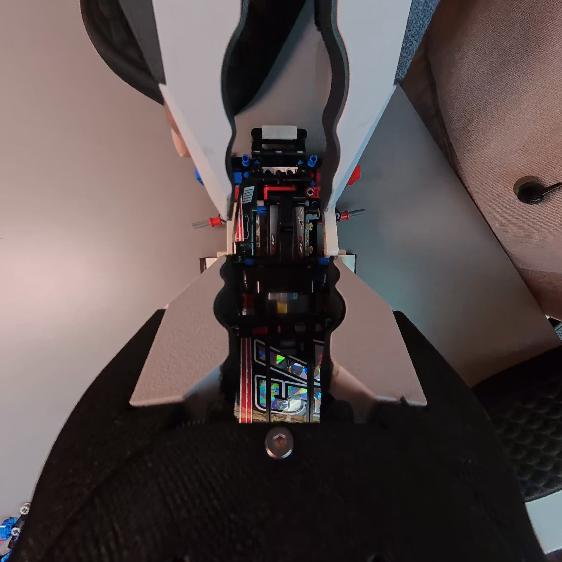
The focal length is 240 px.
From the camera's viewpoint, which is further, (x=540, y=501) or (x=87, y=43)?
(x=540, y=501)

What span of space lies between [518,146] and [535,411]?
225 millimetres

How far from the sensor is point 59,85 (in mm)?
172

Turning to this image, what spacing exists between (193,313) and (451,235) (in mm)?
225

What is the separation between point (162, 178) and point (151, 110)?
5.0cm

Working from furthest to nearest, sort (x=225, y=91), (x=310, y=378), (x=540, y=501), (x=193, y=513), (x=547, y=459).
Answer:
(x=540, y=501), (x=547, y=459), (x=310, y=378), (x=225, y=91), (x=193, y=513)

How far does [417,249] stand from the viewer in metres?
0.207

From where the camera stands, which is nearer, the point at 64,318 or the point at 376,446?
the point at 376,446

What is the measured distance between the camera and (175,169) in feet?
0.606

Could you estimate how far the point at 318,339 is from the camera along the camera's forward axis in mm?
136

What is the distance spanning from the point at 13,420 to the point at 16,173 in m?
0.199

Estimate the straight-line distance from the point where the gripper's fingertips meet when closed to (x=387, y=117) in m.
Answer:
0.152

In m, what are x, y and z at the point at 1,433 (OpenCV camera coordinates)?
(-0.233, 0.127, 0.197)

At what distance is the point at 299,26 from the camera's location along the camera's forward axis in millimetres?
179

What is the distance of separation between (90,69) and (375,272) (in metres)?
0.269

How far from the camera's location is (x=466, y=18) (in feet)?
0.497

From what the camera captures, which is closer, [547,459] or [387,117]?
[387,117]

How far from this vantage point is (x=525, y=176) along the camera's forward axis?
155 mm

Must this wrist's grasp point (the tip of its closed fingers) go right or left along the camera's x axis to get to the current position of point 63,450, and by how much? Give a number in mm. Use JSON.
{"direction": "left", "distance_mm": 48}

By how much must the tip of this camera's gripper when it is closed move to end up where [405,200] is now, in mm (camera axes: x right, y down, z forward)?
(106, -54, 49)

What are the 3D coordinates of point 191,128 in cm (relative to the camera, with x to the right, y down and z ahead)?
(-3.4, -5.8, 9.0)

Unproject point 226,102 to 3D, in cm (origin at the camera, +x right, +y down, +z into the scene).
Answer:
(-2.1, -6.9, 9.1)

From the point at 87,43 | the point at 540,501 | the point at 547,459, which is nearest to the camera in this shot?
the point at 87,43

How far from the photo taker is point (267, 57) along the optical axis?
0.173 m

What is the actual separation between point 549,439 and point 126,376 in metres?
0.345

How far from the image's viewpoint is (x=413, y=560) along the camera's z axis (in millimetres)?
37

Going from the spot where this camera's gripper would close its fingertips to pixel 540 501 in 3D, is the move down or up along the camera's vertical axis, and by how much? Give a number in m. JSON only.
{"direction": "down", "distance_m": 0.247}
